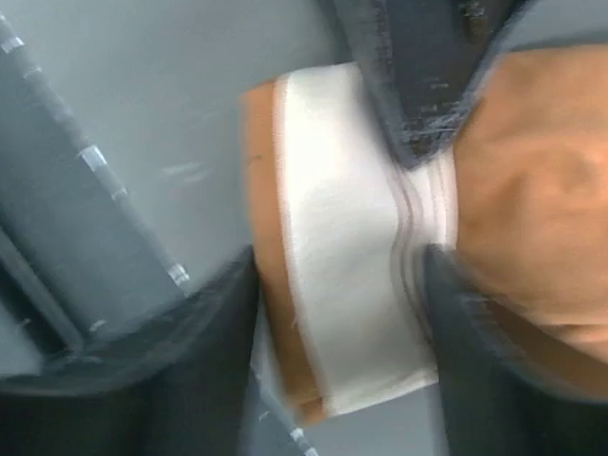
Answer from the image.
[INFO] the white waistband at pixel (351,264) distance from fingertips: 0.020 m
